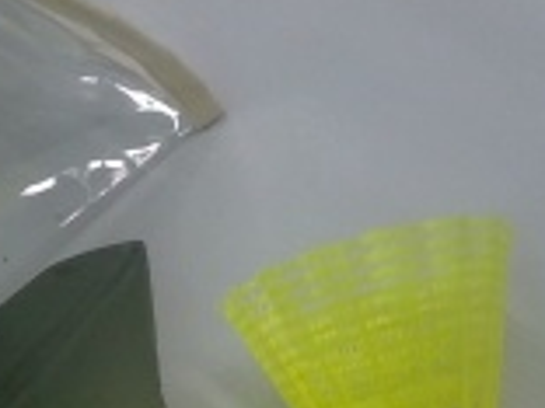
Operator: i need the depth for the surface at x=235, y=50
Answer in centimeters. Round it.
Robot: 26 centimeters or so.
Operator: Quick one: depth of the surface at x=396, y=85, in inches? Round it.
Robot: Around 9 inches.
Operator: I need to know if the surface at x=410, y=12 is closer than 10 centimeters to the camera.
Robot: No.
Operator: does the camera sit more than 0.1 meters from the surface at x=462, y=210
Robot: Yes.
